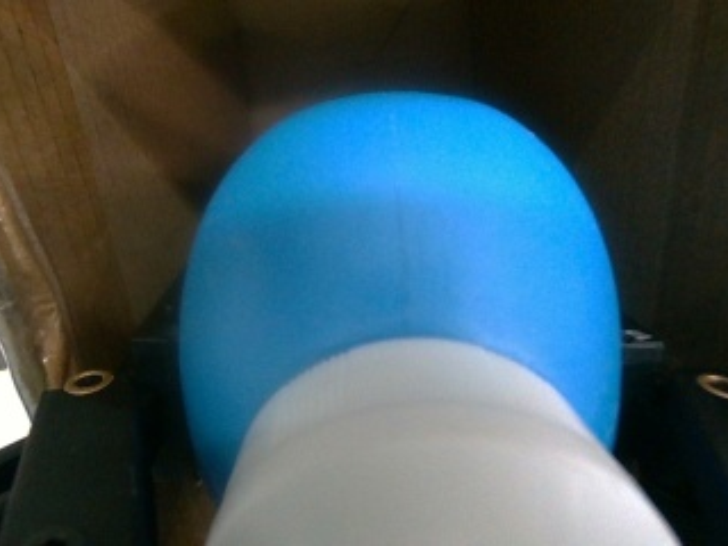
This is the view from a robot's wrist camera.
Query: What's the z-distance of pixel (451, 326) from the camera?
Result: Roughly 2.5 inches.
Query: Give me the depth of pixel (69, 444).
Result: Depth: 2.3 inches.
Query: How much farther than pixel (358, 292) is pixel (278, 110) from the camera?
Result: Looks like 5.3 inches.
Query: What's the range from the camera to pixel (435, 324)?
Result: It's roughly 2.5 inches from the lens.
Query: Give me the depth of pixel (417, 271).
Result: 2.5 inches, roughly.
